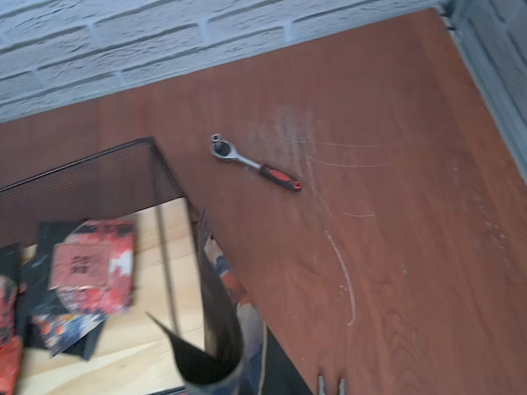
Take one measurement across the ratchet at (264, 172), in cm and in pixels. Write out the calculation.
Physical span ≈ 15.4 cm
Edge pixels: (210, 141), (297, 192)
Span in pixels = √((297 - 210)² + (192 - 141)²) = 101 px
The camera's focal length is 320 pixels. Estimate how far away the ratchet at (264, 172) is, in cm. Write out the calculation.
Distance from the camera = focal length × physical span / span in pixels = 320 × 15.4 / 101 = 48.8 cm
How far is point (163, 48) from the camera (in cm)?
55.4
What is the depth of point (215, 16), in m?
0.515
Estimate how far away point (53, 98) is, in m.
0.618
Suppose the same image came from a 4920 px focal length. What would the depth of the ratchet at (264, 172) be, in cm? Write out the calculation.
Distance from the camera = focal length × physical span / span in pixels = 4920 × 15.4 / 101 = 750.2 cm
